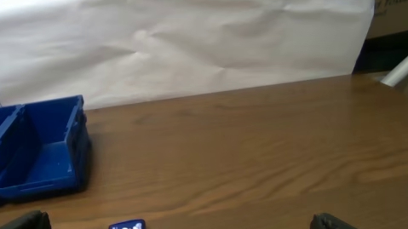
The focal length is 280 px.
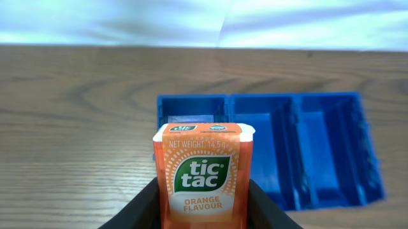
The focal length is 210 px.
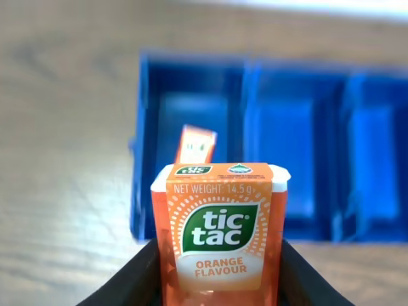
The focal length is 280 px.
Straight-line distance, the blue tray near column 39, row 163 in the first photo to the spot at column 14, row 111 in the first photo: 88 mm.
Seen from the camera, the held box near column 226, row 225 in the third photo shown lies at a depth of 73 mm.
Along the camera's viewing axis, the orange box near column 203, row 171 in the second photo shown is 79 mm out.
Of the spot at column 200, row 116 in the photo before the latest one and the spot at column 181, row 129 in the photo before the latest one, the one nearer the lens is the spot at column 181, row 129 in the photo before the latest one.
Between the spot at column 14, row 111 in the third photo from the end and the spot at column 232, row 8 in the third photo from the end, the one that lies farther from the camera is the spot at column 232, row 8 in the third photo from the end.
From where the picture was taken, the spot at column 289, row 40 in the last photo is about 355 mm away.
